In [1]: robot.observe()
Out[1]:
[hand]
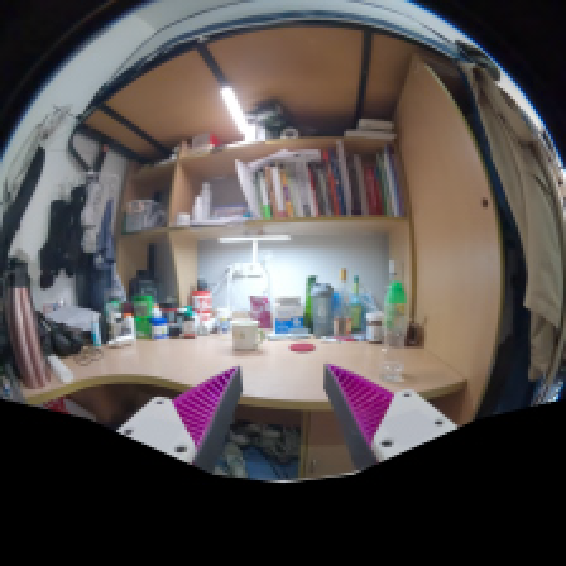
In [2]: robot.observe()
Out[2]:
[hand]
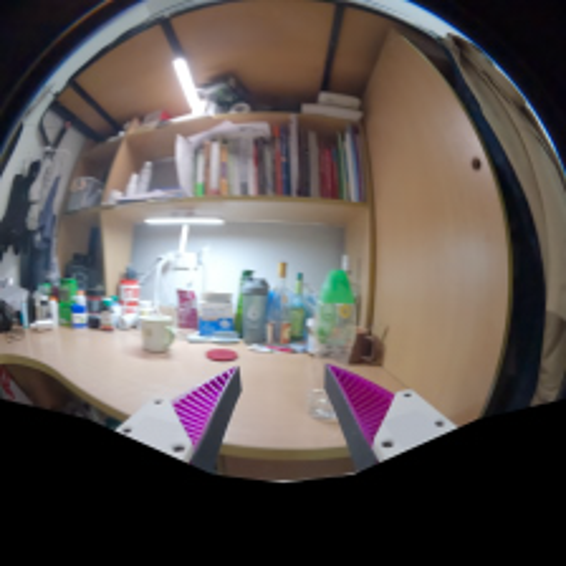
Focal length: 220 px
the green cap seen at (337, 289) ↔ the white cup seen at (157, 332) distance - 47.0 cm.
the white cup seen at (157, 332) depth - 50.8 cm.
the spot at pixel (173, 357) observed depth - 49.5 cm.
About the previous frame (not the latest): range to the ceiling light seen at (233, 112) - 66.9 cm.
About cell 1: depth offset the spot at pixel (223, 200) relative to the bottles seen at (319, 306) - 30.1 cm.
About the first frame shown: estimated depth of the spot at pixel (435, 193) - 51.0 cm.
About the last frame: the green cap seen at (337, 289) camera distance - 31.4 cm.
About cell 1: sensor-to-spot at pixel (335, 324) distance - 84.4 cm.
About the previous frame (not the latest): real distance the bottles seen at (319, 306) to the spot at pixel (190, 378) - 54.9 cm.
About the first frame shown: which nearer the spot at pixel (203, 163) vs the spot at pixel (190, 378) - The spot at pixel (190, 378).
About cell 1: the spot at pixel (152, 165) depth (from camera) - 88.3 cm.
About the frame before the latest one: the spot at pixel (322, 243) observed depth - 113.3 cm.
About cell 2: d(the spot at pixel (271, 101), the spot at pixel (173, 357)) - 99.7 cm.
